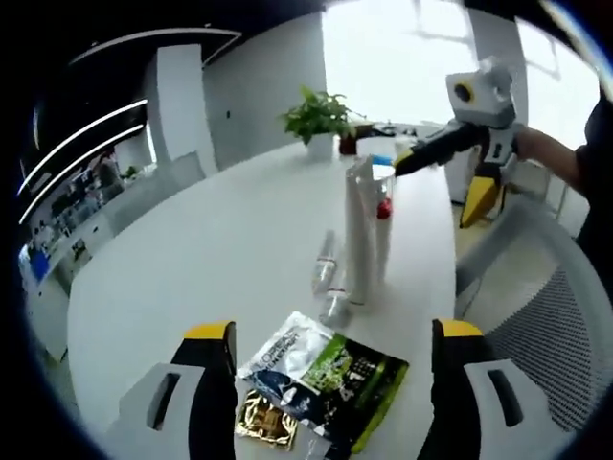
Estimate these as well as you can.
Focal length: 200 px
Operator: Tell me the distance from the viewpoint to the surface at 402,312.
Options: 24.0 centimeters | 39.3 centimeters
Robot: 24.0 centimeters
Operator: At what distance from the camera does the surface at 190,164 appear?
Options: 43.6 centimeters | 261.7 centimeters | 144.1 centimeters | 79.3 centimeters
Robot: 144.1 centimeters
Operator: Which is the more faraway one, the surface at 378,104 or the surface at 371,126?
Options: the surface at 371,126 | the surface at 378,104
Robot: the surface at 378,104
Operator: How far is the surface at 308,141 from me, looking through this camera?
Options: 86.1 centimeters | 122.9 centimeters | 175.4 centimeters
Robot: 86.1 centimeters
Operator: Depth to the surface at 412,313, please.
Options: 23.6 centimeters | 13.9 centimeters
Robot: 23.6 centimeters
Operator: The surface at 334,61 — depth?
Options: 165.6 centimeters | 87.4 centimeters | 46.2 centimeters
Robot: 165.6 centimeters
